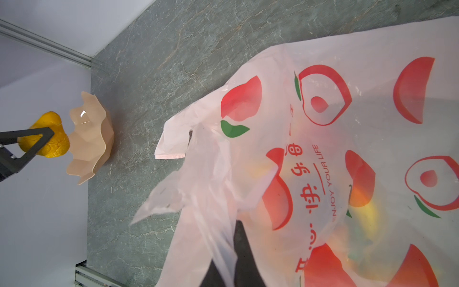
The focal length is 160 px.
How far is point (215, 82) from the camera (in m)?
0.315
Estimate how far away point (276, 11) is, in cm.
26.6
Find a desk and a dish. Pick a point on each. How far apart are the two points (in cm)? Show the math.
Desk: at (148, 74), depth: about 42.5 cm
Dish: at (89, 139), depth: about 52.9 cm
Offset in the image plane: about 29.4 cm
Depth offset = 52.9 - 42.5 = 10.4 cm
Total distance = sqrt(offset in the image plane^2 + depth offset^2) = sqrt(29.4^2 + 10.4^2) = 31.2 cm
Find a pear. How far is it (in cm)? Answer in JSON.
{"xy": [50, 146], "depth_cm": 30.2}
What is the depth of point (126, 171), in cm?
44.3
